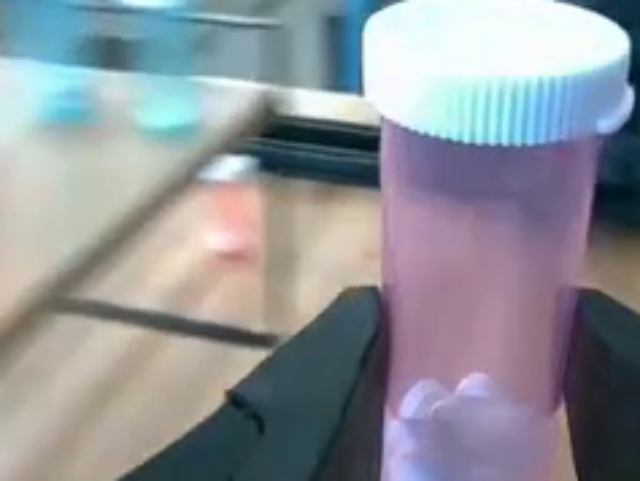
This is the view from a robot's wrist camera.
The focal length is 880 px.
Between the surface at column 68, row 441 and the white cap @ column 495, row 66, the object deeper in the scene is the surface at column 68, row 441.
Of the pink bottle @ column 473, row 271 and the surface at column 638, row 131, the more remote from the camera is the surface at column 638, row 131.
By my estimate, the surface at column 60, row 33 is 37.2 centimetres from the camera.
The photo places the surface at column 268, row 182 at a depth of 66.5 centimetres.
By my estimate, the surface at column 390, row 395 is 10.6 centimetres from the camera.
